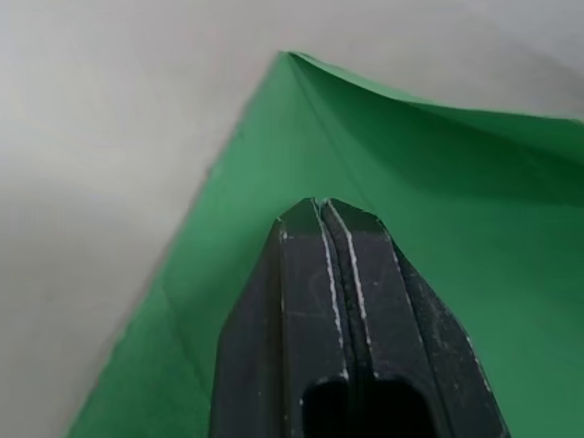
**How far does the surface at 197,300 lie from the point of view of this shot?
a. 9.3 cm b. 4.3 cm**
a. 9.3 cm

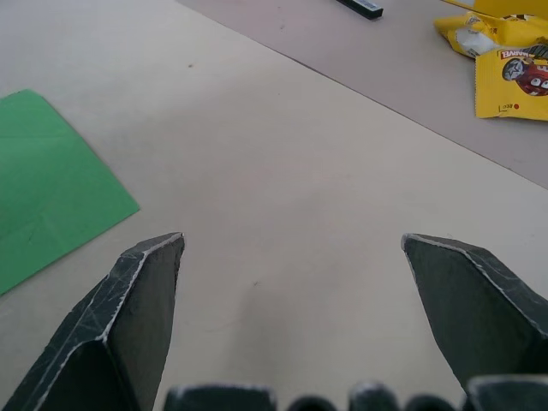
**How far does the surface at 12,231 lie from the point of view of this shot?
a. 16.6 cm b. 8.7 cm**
a. 16.6 cm

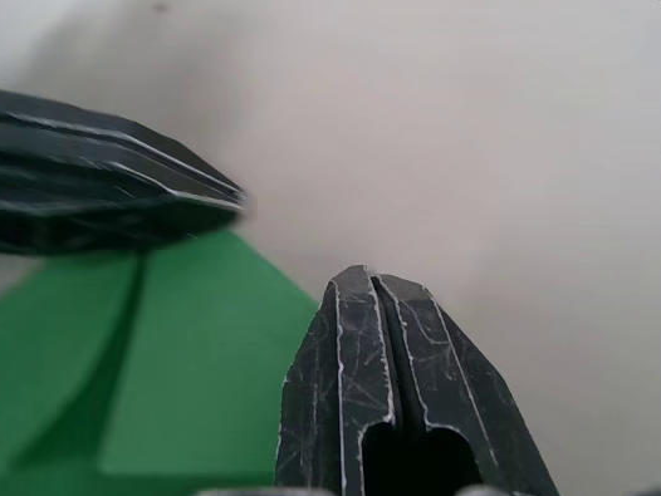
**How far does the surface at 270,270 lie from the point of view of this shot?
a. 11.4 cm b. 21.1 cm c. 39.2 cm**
a. 11.4 cm

